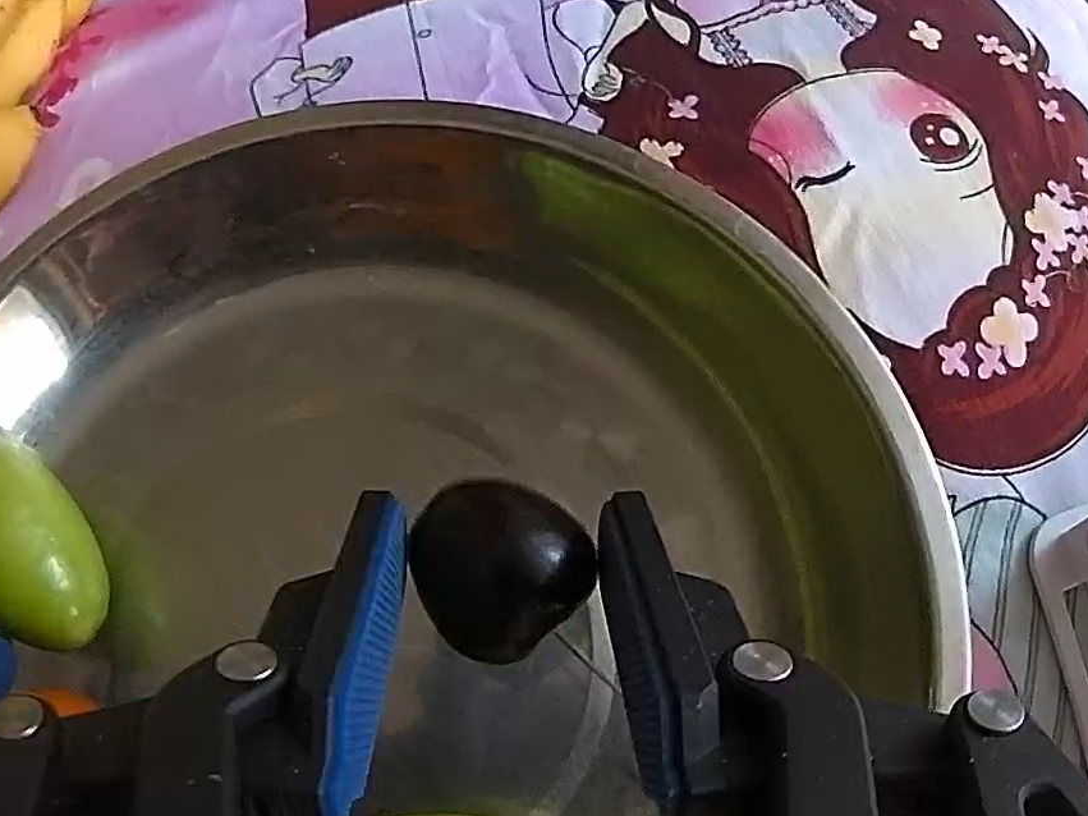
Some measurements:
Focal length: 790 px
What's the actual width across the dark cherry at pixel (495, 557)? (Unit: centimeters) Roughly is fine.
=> around 3 cm
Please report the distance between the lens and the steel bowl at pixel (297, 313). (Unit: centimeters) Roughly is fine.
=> around 19 cm
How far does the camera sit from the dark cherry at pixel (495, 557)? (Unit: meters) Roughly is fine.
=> around 0.11 m
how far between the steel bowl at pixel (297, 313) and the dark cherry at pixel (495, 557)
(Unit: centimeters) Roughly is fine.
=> around 10 cm
